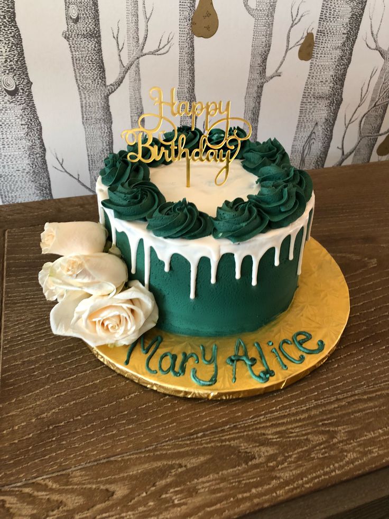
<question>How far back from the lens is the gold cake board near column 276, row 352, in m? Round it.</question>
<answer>I'd say 0.67 metres.</answer>
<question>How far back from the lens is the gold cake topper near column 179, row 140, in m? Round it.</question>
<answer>I'd say 0.70 metres.</answer>
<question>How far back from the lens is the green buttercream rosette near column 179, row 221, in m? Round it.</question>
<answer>I'd say 0.62 metres.</answer>
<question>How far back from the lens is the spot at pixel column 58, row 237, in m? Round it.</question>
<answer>I'd say 0.65 metres.</answer>
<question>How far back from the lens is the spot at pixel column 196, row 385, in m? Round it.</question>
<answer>I'd say 0.64 metres.</answer>
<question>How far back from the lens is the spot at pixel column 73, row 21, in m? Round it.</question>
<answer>I'd say 0.91 metres.</answer>
